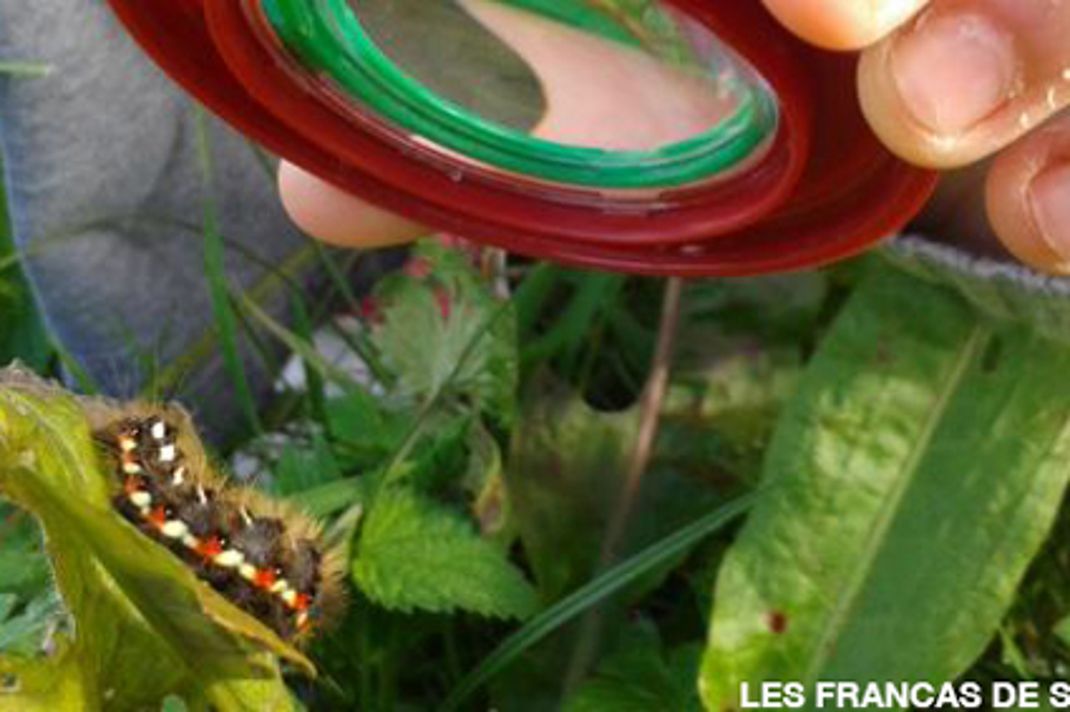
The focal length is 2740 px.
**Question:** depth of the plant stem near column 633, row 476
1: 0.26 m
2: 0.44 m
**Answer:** 1

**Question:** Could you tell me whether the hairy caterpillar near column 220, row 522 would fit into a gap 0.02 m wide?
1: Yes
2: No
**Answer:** 1

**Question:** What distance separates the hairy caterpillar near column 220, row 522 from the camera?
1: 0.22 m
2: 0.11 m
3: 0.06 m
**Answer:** 1

